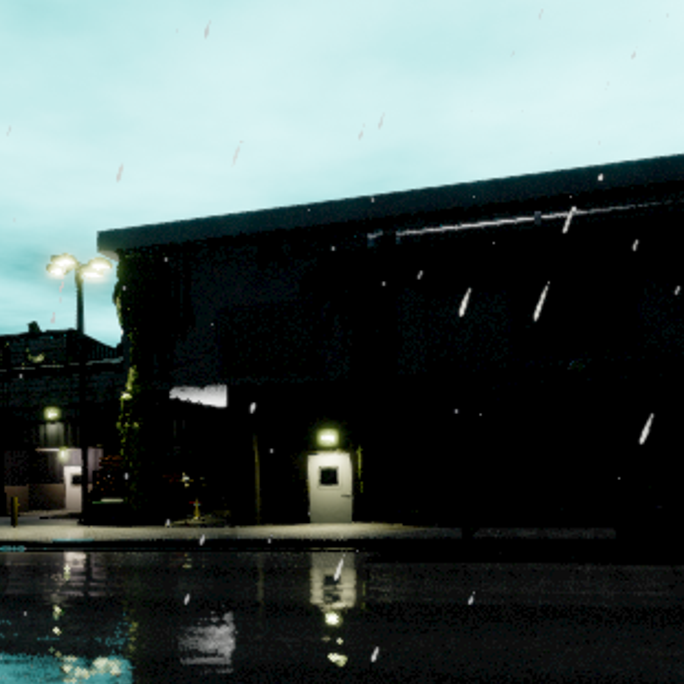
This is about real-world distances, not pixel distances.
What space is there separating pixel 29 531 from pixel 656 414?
2053 cm

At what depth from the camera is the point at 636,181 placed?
22.1 metres

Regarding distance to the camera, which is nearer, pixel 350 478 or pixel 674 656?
pixel 674 656

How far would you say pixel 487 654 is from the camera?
26.1 feet

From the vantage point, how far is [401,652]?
26.7ft

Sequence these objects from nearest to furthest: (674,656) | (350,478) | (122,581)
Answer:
(674,656)
(122,581)
(350,478)

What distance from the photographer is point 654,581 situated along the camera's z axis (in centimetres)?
1256

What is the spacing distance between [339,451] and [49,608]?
1343cm

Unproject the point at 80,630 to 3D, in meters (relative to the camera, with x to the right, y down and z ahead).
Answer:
(-3.85, 4.24, 9.58)

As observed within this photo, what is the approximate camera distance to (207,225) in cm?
2488

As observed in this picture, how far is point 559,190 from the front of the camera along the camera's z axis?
22.5 metres

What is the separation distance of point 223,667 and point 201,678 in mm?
444

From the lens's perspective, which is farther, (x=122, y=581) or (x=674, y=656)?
(x=122, y=581)

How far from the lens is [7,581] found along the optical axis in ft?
46.6

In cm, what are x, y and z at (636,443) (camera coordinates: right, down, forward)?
(622, 226, 1512)

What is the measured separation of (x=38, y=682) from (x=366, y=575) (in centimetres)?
800

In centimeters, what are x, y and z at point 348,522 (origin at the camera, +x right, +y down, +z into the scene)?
(19, 625, 2331)

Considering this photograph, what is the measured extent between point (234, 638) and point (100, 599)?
14.1ft

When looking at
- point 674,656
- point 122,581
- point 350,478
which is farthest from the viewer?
point 350,478

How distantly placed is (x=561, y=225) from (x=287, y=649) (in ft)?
54.8

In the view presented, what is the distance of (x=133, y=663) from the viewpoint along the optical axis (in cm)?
783

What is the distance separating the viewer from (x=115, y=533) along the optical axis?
22152 millimetres
